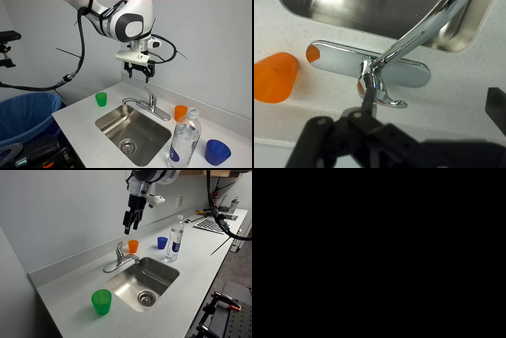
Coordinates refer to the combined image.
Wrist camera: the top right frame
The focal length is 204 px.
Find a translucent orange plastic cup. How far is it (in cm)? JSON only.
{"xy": [271, 77], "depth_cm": 40.1}
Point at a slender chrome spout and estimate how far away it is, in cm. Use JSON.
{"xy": [418, 34], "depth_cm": 27.0}
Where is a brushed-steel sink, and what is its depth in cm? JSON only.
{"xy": [384, 3], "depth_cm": 52.4}
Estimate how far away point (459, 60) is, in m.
0.438
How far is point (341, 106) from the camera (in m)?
0.472
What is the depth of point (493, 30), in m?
0.411
